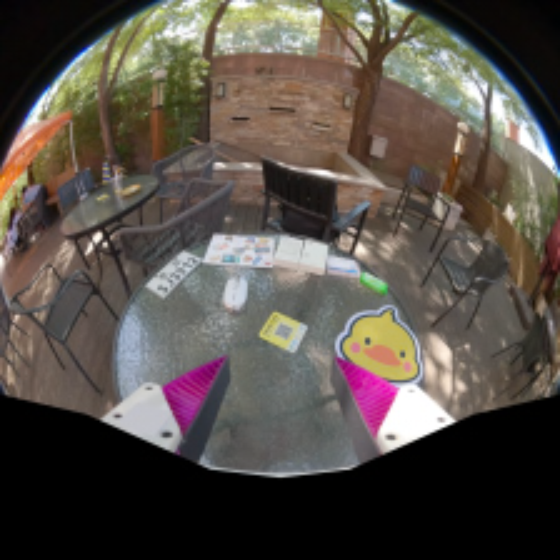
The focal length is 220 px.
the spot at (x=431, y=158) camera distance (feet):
11
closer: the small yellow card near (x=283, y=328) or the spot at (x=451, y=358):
small yellow card near (x=283, y=328)
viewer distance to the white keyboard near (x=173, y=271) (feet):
2
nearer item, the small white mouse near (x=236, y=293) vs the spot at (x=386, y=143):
small white mouse near (x=236, y=293)
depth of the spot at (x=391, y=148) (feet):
12
